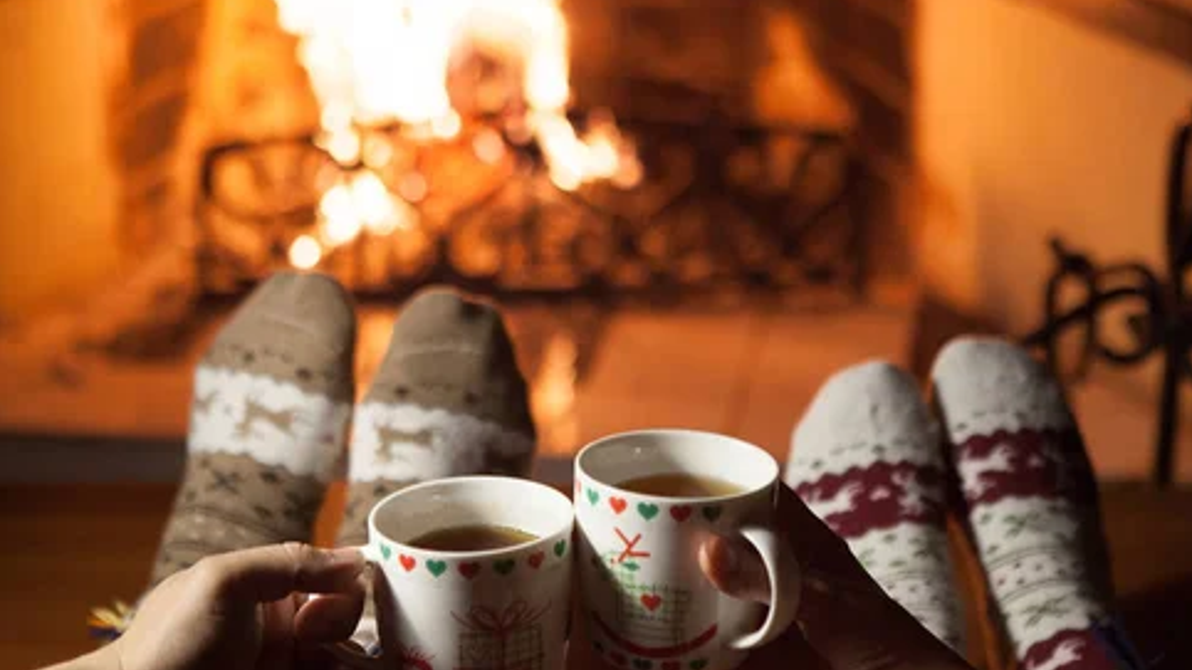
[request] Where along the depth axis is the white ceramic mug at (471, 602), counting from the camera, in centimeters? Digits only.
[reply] 87
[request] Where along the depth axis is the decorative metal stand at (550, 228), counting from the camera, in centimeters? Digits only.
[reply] 238
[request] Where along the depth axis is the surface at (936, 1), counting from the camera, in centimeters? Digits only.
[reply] 232
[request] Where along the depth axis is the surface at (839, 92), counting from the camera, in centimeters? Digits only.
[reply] 251
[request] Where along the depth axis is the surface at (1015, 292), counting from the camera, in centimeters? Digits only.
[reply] 223
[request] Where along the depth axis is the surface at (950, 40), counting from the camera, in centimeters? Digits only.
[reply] 230
